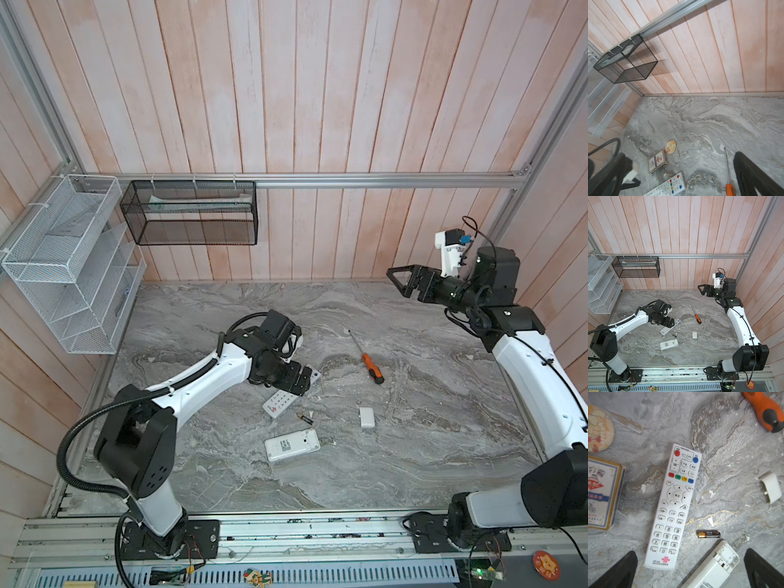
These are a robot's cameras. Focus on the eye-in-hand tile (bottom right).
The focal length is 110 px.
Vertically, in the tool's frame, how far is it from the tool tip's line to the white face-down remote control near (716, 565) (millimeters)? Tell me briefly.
Just 110 millimeters down.
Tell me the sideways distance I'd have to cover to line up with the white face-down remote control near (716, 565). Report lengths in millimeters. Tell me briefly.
Maybe 50 millimeters right.
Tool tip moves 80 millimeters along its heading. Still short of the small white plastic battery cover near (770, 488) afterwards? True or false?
true
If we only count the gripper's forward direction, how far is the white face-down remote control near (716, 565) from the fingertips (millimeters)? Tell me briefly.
Close to 61 millimeters.
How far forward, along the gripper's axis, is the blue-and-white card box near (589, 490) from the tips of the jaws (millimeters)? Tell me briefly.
Estimated 71 millimeters.
